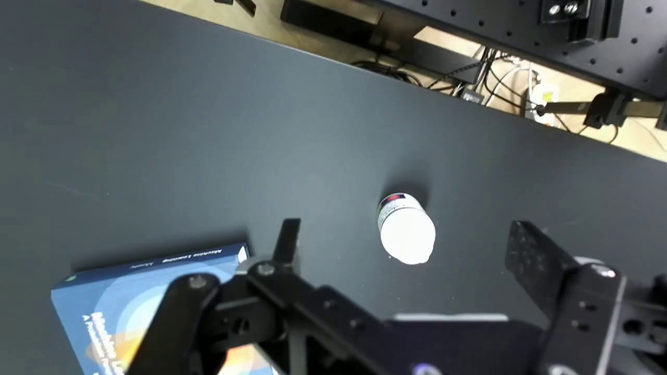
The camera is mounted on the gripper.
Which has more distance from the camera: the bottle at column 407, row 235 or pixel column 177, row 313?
the bottle at column 407, row 235

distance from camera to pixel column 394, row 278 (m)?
~0.491 m

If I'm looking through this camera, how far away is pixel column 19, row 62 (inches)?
~17.0 in

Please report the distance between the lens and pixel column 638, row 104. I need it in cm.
~42.8 cm

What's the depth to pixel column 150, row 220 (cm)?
~47.8 cm

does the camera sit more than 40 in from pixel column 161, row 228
no

